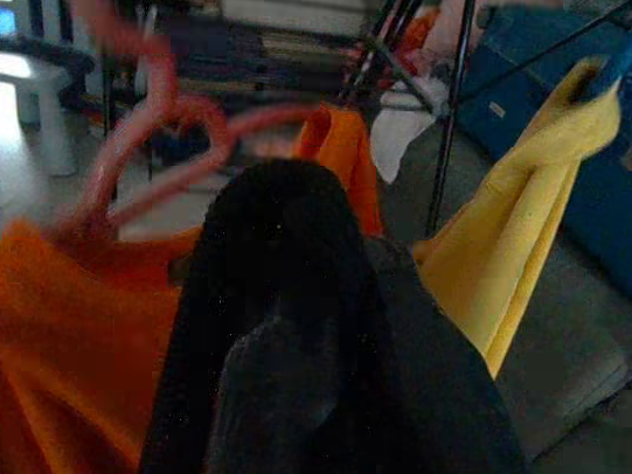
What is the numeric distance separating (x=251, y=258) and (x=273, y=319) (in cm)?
1.4

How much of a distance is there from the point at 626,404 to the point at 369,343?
67.0cm

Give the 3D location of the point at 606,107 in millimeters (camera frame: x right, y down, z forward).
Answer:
(112, -50, 182)

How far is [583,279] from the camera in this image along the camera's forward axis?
0.648 meters

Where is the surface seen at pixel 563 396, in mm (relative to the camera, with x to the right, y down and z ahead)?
(330, 213, 641)

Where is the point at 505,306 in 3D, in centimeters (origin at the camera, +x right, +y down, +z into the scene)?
(8.0, 2.9, 20.2)

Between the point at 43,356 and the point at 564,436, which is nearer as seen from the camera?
the point at 43,356

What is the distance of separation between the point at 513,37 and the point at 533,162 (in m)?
0.706

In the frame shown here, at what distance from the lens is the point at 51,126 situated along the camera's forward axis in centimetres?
110.3

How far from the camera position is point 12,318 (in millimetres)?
96

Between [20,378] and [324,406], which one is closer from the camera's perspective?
[324,406]

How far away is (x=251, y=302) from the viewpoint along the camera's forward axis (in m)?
0.072

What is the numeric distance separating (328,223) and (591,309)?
26.21 inches

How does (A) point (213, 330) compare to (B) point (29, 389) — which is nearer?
(A) point (213, 330)

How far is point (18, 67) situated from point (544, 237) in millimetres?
1179

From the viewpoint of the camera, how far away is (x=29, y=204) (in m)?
1.052

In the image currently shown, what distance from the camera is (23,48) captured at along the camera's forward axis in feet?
3.566

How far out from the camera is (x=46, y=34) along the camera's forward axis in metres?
1.125

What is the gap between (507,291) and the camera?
201 millimetres

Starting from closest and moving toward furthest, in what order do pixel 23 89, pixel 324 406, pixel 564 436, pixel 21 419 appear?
pixel 324 406
pixel 21 419
pixel 564 436
pixel 23 89

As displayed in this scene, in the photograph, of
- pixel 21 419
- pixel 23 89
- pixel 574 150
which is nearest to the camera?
pixel 21 419

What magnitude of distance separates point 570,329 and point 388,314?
667mm

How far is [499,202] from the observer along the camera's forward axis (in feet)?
0.691
